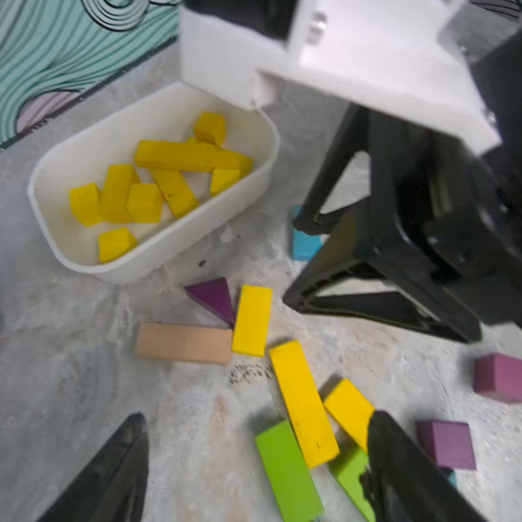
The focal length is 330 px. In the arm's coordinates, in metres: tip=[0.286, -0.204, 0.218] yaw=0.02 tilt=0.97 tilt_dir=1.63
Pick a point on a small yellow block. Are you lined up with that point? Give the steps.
Small yellow block: at (290, 366)
Going straight down, the gripper lands at: (271, 426)
Error right in the picture ≈ 0.017 m
Error up in the picture ≈ 0.044 m
Picture right, in the arm's axes = (cos(yaw), sin(yaw)) = (cos(0.02), sin(0.02)) = (1.000, 0.020)
Picture up, in the arm's axes = (-sin(yaw), cos(yaw)) = (-0.020, 1.000)
Move = error right × picture right + error up × picture up = 0.017 × (1.000, 0.020) + 0.044 × (-0.020, 1.000) = (0.016, 0.044) m
New position = tip + move = (0.286, -0.204) + (0.016, 0.044) = (0.302, -0.160) m
Length of the move = √(0.016² + 0.044²) = 0.047 m
Lined up (within 0.02 m)? 0.047 ≥ 0.02, so no
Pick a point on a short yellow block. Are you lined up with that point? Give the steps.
Short yellow block: at (84, 197)
Going straight down, the gripper lands at: (271, 426)
Error right in the picture ≈ -0.199 m
Error up in the picture ≈ 0.208 m
Picture right, in the arm's axes = (cos(yaw), sin(yaw)) = (cos(0.02), sin(0.02)) = (1.000, 0.020)
Picture up, in the arm's axes = (-sin(yaw), cos(yaw)) = (-0.020, 1.000)
Move = error right × picture right + error up × picture up = -0.199 × (1.000, 0.020) + 0.208 × (-0.020, 1.000) = (-0.203, 0.204) m
New position = tip + move = (0.286, -0.204) + (-0.203, 0.204) = (0.083, 0.000) m
Length of the move = √((-0.203)² + 0.204²) = 0.288 m
Lined up (within 0.02 m)? 0.288 ≥ 0.02, so no
